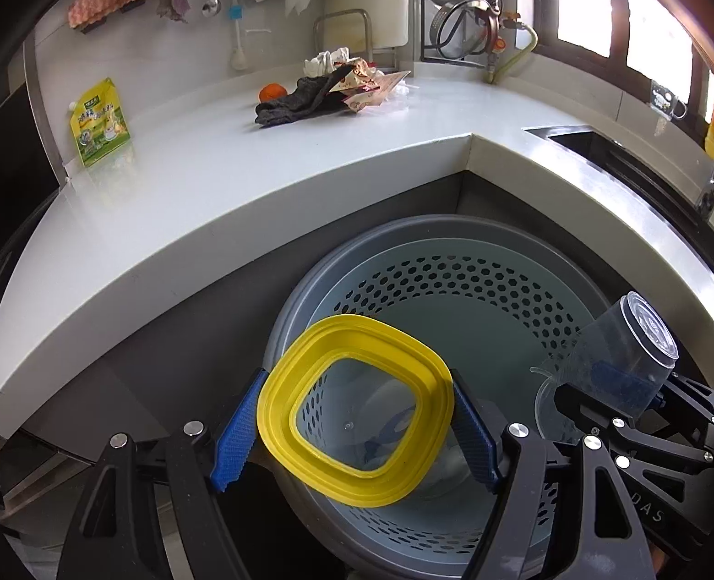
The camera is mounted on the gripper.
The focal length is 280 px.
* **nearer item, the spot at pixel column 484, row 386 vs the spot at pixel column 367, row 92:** The spot at pixel column 367, row 92
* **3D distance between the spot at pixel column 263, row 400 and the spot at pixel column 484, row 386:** 31.7 cm
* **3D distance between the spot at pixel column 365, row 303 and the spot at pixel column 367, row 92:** 19.0 cm
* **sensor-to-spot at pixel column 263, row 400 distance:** 9.9 cm
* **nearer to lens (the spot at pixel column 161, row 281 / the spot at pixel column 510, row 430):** The spot at pixel column 510, row 430
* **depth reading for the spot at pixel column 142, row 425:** 15.7 cm
